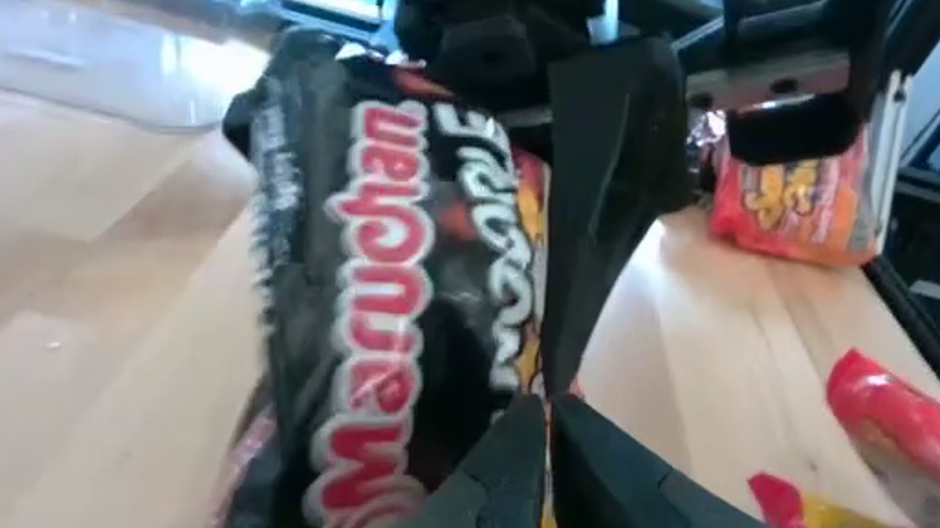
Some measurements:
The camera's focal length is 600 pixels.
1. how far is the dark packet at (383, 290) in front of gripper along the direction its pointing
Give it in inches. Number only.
0.3
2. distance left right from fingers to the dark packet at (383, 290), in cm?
left: 2.9
